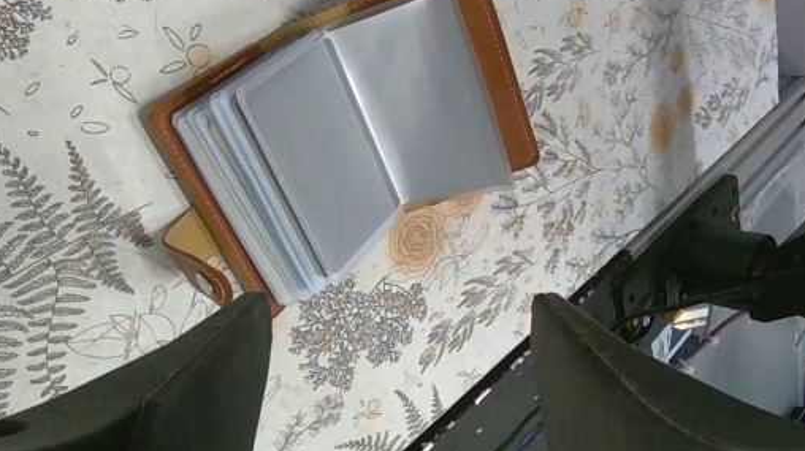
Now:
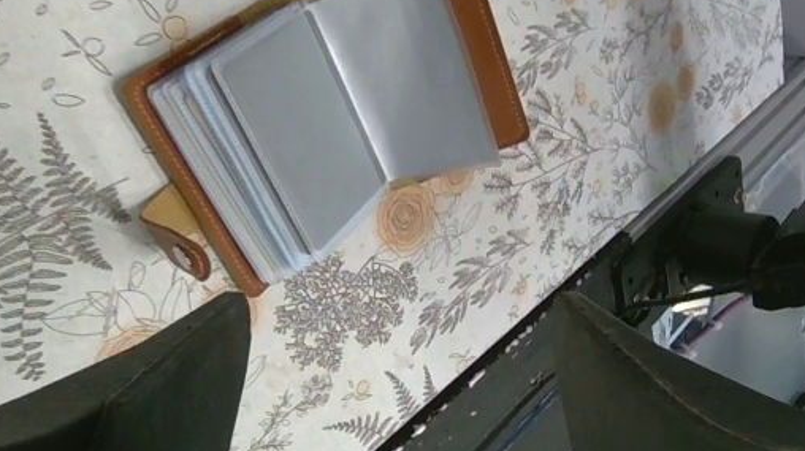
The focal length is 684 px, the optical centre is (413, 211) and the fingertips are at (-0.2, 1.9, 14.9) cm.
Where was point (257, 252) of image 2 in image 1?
[275, 274]
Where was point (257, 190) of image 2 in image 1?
[276, 214]
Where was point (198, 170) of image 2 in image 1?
[219, 194]
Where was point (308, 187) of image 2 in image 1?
[325, 211]
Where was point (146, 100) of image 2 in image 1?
[171, 127]
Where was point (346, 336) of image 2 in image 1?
[358, 356]
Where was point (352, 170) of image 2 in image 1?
[368, 194]
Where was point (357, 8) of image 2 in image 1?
[374, 36]
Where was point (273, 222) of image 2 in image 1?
[291, 245]
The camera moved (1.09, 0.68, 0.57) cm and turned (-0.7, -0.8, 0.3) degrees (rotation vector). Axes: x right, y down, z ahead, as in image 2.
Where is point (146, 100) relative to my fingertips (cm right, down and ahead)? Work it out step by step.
Same point in image 1: (171, 127)
Lens distortion: small
Without the rotation = (171, 127) rotated by (0.7, 0.8, -0.3) degrees = (181, 120)
Parallax in x = 181 - 146 = 35 px
Pixels from centre = 181 - 413 = -232 px
Depth = (focal length * move right - pixels from centre * move ahead) / parallax = (684 * 1.09 - (-232) * 0.57) / 35 = (745.56 - (-132.24)) / 35 = 877.8 / 35 = 25.1 cm
Right of the camera = (x - centre x) * depth / focal length = (146 - 413) * 25.1 / 684 = -9.8 cm
Down from the camera = (y - centre y) * depth / focal length = (100 - 211) * 25.1 / 684 = -4.1 cm
From the fingertips = (right, down, depth) - fingertips = (-9.8, -4.1, 25.1) - (-0.2, 1.9, 14.9) = (-9.6, -6.0, 10.2) cm
Between the fingers? no
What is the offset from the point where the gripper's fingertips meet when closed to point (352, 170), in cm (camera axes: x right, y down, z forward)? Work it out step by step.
Same point in image 1: (368, 194)
Lens distortion: small
Without the rotation = (368, 194) rotated by (0.7, 0.8, -0.3) degrees = (377, 186)
Parallax in x = 377 - 352 = 25 px
Pixels from centre = 377 - 413 = -36 px
Depth = (focal length * move right - pixels from centre * move ahead) / parallax = (684 * 1.09 - (-36) * 0.57) / 25 = (745.56 - (-20.52)) / 25 = 766.08 / 25 = 30.6 cm
Right of the camera = (x - centre x) * depth / focal length = (352 - 413) * 30.6 / 684 = -2.7 cm
Down from the camera = (y - centre y) * depth / focal length = (170 - 211) * 30.6 / 684 = -1.8 cm
From the fingertips = (right, down, depth) - fingertips = (-2.7, -1.8, 30.6) - (-0.2, 1.9, 14.9) = (-2.5, -3.7, 15.7) cm
Between the fingers? no
